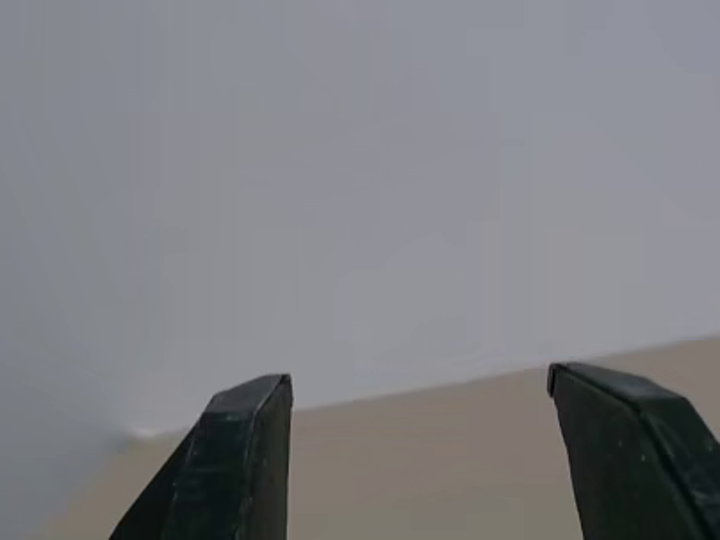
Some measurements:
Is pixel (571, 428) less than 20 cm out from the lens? Yes
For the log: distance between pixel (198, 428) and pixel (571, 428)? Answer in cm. 5.2 cm
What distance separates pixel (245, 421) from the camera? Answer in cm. 7.5 cm
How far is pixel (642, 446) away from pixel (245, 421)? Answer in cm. 4.2 cm
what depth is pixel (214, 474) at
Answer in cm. 6.8 cm
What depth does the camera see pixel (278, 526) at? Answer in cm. 8.6 cm
